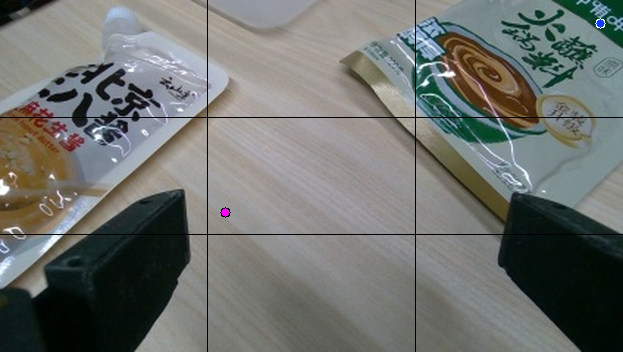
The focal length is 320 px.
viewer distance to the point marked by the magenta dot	0.139 meters.
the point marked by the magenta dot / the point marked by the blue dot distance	0.224 meters.
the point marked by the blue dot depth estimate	0.176 meters.
